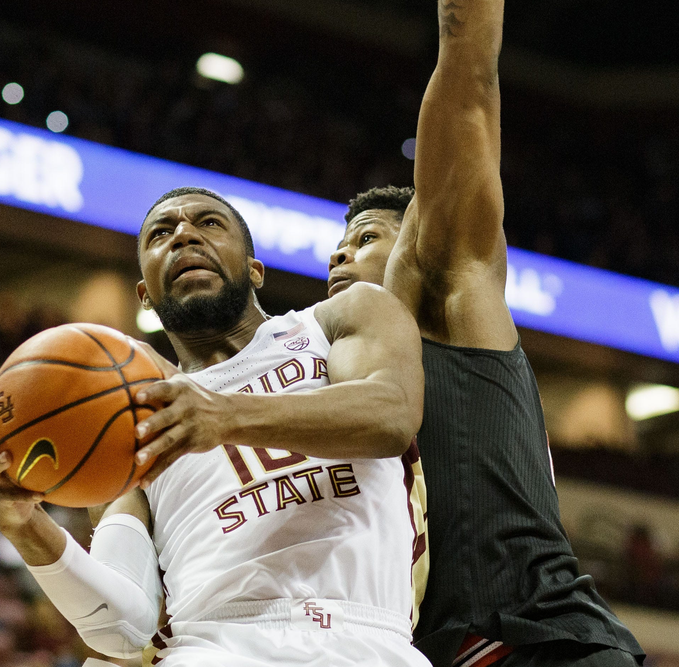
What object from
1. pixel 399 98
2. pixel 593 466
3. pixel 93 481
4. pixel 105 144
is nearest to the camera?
pixel 93 481

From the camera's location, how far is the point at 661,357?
1699cm

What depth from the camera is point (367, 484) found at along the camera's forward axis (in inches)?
105

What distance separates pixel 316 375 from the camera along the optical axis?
2.77 meters

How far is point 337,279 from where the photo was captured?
132 inches

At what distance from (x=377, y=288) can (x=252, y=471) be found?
44cm

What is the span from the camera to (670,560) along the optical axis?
52.9 feet

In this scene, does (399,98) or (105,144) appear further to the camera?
(399,98)

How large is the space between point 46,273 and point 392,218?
15152 millimetres

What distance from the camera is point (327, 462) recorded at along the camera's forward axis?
2.65 metres

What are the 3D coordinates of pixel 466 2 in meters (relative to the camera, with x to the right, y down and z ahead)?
(0.27, -0.70, 2.97)

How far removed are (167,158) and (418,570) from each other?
1206 centimetres

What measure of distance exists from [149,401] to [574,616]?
1074 mm

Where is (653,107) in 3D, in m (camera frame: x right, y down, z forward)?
(4.81, -3.46, 21.75)

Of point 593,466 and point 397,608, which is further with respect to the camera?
point 593,466

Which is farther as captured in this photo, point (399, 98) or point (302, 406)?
point (399, 98)

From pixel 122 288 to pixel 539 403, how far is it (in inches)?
571

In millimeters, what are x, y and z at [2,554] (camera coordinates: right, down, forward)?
(-2382, 1557, 10089)

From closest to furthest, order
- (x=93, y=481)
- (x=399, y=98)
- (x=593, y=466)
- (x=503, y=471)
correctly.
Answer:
(x=93, y=481)
(x=503, y=471)
(x=593, y=466)
(x=399, y=98)

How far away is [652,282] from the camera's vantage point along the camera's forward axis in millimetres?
17148

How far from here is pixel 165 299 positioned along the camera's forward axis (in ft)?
9.63

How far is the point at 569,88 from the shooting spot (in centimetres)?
2191

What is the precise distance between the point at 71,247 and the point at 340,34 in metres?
7.53
